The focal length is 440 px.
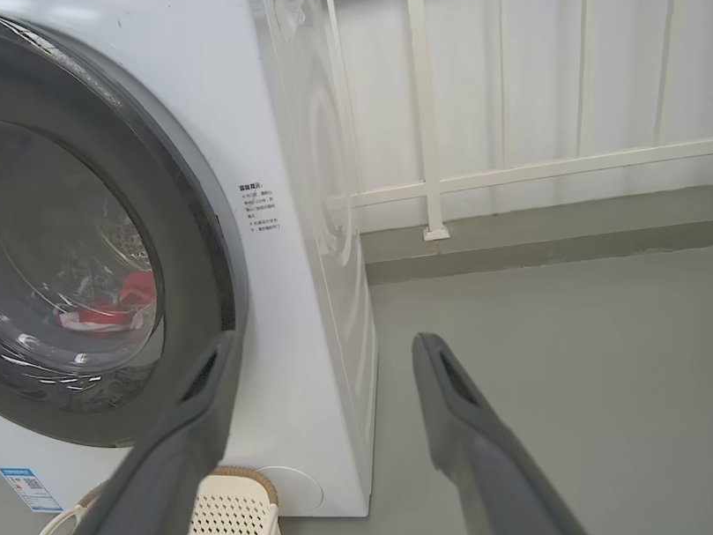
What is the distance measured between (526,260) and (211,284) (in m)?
1.078

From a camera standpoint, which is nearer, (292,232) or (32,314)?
(292,232)

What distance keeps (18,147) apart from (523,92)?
1.282 metres

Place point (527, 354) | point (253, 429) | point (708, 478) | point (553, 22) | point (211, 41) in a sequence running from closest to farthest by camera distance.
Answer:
point (211, 41) → point (253, 429) → point (708, 478) → point (527, 354) → point (553, 22)

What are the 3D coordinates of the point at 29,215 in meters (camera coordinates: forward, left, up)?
(0.512, 0.415, 0.068)

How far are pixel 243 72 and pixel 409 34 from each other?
107.5 centimetres

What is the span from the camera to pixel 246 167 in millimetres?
393

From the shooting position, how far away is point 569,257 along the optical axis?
4.165ft

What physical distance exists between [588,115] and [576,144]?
0.079 m

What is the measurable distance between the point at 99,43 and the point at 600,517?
31.00 inches

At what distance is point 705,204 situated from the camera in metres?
1.301

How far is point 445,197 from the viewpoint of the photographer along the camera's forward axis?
150.9 centimetres

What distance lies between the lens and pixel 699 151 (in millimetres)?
1277

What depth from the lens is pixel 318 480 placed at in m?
0.559

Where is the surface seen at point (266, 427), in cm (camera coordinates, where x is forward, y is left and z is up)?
(52.3, 11.5, -20.2)

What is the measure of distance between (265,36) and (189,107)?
87 millimetres

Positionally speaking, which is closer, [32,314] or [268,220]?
[268,220]

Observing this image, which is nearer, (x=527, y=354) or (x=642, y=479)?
(x=642, y=479)

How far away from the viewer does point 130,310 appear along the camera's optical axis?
22.83 inches

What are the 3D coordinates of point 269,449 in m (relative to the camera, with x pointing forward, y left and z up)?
(0.540, 0.115, -0.239)

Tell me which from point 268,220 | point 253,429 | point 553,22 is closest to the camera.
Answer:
point 268,220

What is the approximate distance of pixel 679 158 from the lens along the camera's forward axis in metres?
1.308

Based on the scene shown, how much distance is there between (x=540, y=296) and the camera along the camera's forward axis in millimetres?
1130
